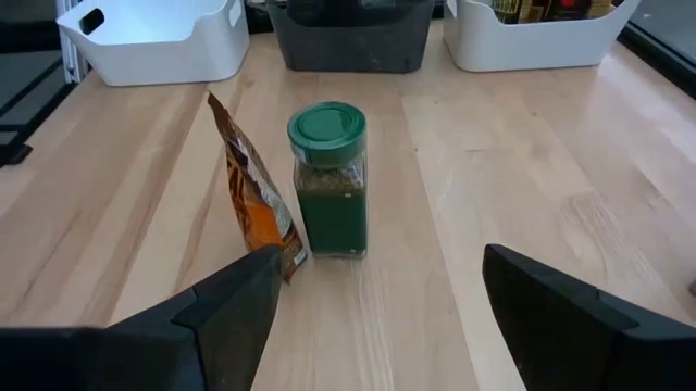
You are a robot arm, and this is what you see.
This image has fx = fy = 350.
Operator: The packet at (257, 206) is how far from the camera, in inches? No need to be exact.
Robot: 8in
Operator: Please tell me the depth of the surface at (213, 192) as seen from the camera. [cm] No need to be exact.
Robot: 32cm
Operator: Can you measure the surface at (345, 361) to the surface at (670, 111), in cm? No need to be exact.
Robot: 40cm
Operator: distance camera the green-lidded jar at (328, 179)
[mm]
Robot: 202mm
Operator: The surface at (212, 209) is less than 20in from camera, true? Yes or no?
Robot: yes
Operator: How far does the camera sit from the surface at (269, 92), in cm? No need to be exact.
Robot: 43cm
